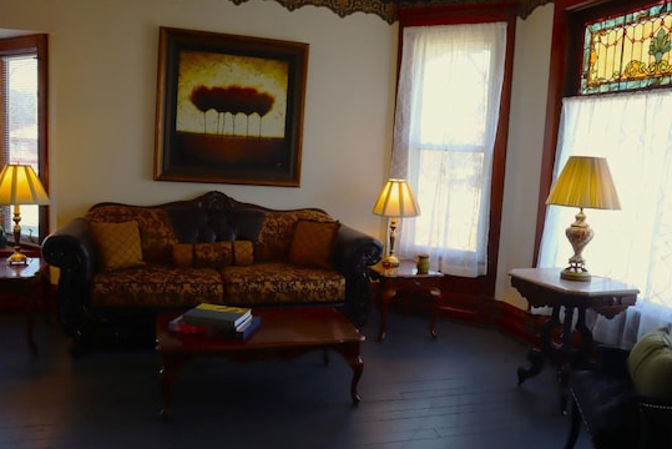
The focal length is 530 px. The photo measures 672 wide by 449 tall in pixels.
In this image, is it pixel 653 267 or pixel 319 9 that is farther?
pixel 319 9

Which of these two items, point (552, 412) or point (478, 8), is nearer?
point (552, 412)

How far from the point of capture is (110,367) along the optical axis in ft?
11.0

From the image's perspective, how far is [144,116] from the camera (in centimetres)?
448

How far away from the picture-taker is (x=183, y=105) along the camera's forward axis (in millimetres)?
4511

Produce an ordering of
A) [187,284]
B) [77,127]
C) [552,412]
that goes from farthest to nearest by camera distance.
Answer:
[77,127], [187,284], [552,412]

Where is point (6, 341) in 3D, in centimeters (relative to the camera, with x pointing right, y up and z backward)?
(-228, -81, -372)

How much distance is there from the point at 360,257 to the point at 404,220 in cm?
100

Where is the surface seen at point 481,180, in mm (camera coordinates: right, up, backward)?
(1242, 376, -4533)

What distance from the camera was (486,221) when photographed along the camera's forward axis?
14.9 feet

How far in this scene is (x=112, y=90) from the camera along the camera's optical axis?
440 cm

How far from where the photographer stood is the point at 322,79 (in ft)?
15.7

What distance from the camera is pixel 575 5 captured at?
387 cm

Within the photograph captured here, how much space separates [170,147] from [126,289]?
145 cm

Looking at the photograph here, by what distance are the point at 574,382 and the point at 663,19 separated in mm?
2370

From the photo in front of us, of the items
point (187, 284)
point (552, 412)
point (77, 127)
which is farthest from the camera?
point (77, 127)

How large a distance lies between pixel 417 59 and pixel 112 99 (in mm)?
2595

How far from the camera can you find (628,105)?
343cm

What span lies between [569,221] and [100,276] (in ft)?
10.9

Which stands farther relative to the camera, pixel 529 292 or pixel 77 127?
pixel 77 127

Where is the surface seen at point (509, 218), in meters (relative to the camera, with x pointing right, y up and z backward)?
(1.48, 0.05, -4.55)

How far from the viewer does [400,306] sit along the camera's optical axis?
495cm

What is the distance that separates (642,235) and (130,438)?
10.3ft
